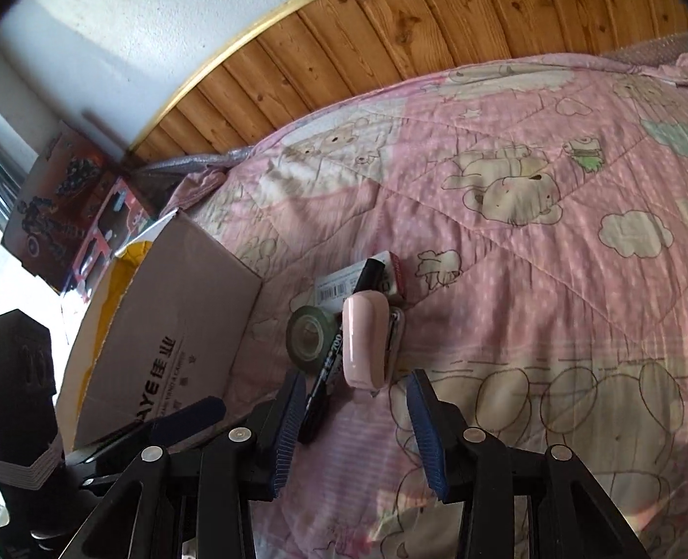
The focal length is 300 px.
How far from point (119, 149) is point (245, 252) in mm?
748

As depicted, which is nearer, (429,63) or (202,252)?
(202,252)

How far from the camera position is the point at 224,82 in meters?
0.47

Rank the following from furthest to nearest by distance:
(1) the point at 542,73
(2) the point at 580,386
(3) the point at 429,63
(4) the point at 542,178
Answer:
(3) the point at 429,63 > (1) the point at 542,73 > (4) the point at 542,178 > (2) the point at 580,386

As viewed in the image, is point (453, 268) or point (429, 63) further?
point (429, 63)

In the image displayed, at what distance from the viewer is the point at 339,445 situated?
174 mm

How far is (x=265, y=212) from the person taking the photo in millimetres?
404

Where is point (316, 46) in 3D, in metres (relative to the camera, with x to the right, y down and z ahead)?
(-0.048, -0.383, 0.388)

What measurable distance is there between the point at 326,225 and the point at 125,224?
591 millimetres

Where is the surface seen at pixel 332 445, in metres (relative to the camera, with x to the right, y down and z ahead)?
(-0.008, 0.108, 0.176)

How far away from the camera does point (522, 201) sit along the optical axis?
0.669ft

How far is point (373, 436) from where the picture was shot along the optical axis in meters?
0.17

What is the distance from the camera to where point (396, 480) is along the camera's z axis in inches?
5.65

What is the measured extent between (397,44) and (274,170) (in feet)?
0.96

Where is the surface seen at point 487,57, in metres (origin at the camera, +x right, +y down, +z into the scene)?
(0.211, -0.341, 0.327)

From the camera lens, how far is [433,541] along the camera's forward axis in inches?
4.37

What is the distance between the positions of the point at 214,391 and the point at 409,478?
0.613ft

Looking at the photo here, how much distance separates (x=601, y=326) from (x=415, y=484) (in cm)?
14.2

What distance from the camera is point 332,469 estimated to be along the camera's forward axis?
0.543 feet

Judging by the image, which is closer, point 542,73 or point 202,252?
point 202,252

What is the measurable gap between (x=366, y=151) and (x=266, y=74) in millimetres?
287

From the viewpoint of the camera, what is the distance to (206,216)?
542 millimetres

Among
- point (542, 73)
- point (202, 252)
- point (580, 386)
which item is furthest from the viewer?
point (542, 73)
